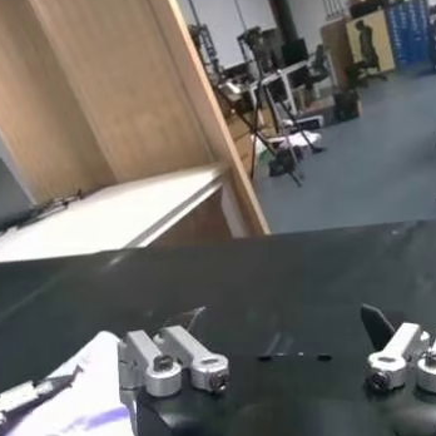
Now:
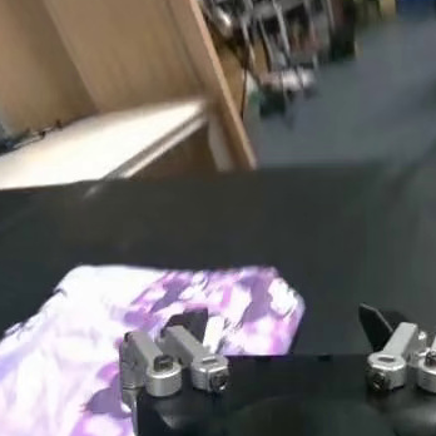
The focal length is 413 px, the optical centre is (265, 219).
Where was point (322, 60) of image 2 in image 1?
[327, 119]
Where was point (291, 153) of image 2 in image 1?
[301, 211]
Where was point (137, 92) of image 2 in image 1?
[153, 161]
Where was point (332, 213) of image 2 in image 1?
[335, 280]
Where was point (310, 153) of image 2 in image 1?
[319, 211]
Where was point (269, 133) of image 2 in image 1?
[279, 189]
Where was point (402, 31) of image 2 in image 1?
[402, 92]
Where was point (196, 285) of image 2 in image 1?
hidden
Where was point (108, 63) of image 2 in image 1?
[127, 136]
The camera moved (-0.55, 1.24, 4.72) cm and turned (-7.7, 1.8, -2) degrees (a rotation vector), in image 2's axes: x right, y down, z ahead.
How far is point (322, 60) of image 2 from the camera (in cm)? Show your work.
Match in image 1: (327, 119)
Lens distortion: small
Corrected for the turn = (327, 119) rotated by (7.7, -1.8, 2) degrees = (321, 61)
Parallax in x = 321 - 322 = -1 px, too small to triangulate
Estimated depth ≈ 371.1 cm
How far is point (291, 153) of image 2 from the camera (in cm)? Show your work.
Match in image 1: (301, 211)
Lens distortion: small
Corrected for the turn = (301, 211) rotated by (7.7, -1.8, 2) degrees = (290, 156)
Parallax in y = 156 - 153 = 3 px, too small to triangulate
Estimated depth ≈ 245.8 cm
